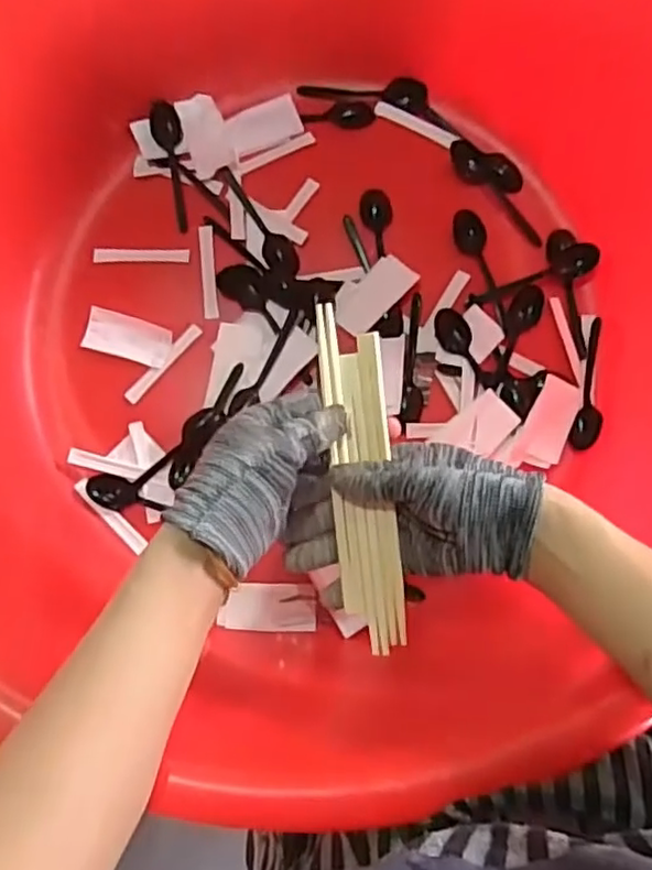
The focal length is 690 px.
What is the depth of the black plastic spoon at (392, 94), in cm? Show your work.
Edges: (296, 88), (428, 108)
Real size parallel to the image plane ≈ 12.8 cm
Size in pixels = √((428 − 296)² + (108 − 88)²) = 134 px
Distance = focal length × real size / size in pixels = 690 × 12.8 / 134 = 65.9 cm
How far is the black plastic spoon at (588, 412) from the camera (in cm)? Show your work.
Edges: (600, 319), (574, 450)
Real size parallel to the image plane ≈ 11.9 cm
Size in pixels = √((600 − 574)² + (450 − 319)²) = 134 px
Distance = focal length × real size / size in pixels = 690 × 11.9 / 134 = 61.3 cm
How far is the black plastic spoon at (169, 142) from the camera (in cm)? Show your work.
Edges: (154, 101), (186, 232)
Real size parallel to the image plane ≈ 12.7 cm
Size in pixels = √((186 − 154)² + (232 − 101)²) = 135 px
Distance = focal length × real size / size in pixels = 690 × 12.7 / 135 = 64.9 cm
